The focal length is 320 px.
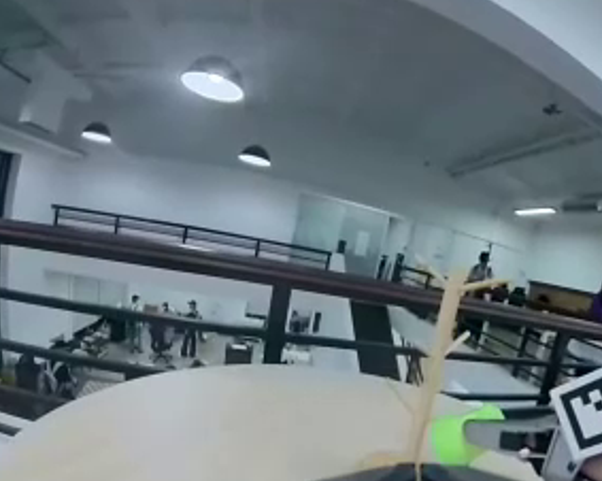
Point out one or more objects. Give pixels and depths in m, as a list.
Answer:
- mug tree (439, 352): 0.367 m

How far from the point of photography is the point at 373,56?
3757mm

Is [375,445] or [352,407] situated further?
[352,407]

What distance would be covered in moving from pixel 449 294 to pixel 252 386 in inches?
19.42

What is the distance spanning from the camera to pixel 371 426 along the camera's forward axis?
546 millimetres

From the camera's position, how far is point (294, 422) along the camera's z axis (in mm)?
543

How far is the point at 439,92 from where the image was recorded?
4001 mm

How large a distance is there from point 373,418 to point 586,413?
0.49 metres

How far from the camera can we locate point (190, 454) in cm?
42.8

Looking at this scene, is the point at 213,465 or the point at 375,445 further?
the point at 375,445

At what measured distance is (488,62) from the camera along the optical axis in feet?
9.95

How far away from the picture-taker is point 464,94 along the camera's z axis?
379.3cm

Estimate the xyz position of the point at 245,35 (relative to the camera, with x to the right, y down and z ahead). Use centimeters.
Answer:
(-80.1, -251.5, 396.9)

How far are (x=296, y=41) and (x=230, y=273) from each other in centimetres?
382.4

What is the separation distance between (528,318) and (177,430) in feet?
4.20

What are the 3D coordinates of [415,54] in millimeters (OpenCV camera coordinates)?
(1157, -2204, 3430)

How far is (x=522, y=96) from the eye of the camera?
3300 mm
